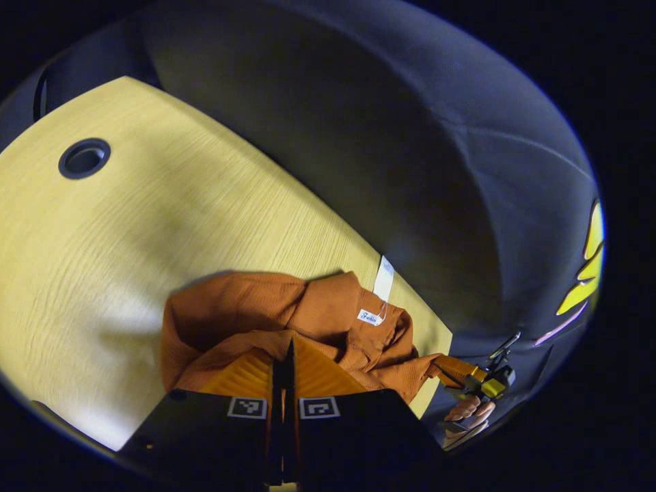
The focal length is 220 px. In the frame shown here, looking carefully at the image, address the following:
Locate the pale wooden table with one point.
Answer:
(91,260)

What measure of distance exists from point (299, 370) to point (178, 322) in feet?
0.451

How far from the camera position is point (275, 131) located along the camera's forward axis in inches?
8.03

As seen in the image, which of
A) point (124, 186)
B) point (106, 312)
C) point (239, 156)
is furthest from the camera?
point (239, 156)

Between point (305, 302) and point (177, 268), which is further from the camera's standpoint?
point (305, 302)

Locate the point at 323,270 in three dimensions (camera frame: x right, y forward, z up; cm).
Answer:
(-0.5, 29.3, -3.7)

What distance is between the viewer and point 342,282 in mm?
270

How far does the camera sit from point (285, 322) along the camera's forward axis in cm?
21.9

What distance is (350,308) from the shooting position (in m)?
0.264

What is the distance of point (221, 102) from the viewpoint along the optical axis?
17.7cm

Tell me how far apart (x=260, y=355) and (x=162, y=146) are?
27.3 cm

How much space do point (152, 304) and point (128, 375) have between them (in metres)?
0.097

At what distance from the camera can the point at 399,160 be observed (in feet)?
0.585

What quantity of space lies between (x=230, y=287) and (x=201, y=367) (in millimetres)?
97

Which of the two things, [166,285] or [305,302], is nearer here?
[166,285]

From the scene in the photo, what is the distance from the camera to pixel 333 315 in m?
0.251

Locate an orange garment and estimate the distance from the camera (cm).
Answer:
(262,307), 20.9 cm

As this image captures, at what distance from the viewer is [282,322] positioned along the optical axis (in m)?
0.217

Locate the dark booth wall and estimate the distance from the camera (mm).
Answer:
(398, 137), 156 mm

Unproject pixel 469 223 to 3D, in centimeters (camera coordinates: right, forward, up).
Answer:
(16.0, 20.5, 2.9)
